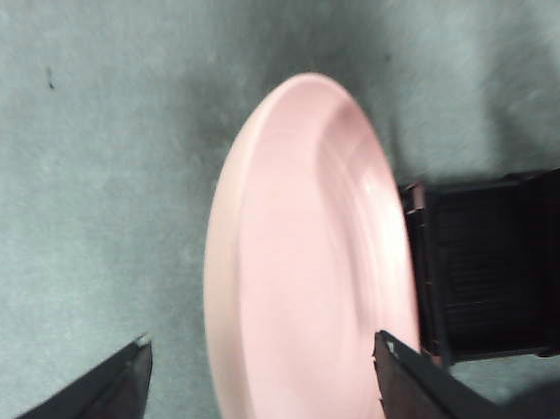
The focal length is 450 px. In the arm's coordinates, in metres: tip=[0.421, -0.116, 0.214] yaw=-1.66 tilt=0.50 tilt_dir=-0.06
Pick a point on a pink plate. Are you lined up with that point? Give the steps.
Pink plate: at (308, 272)
Where the gripper would land: (270, 331)
Offset right in the image ≈ 0.021 m
Offset up in the image ≈ 0.028 m
Image right, in the arm's axes = (cos(yaw), sin(yaw)) = (cos(-1.66), sin(-1.66)) = (-0.089, -0.996)
Image up, in the arm's axes = (-sin(yaw), cos(yaw)) = (0.996, -0.089)
Move = offset right × image right + offset up × image up = 0.021 × (-0.089, -0.996) + 0.028 × (0.996, -0.089) = (0.026, -0.023) m
New position = tip + move = (0.421, -0.116) + (0.026, -0.023) = (0.447, -0.139) m
Length of the move = √(0.026² + (-0.023)²) = 0.035 m
Lined up (within 0.02 m)? 0.035 ≥ 0.02, so no
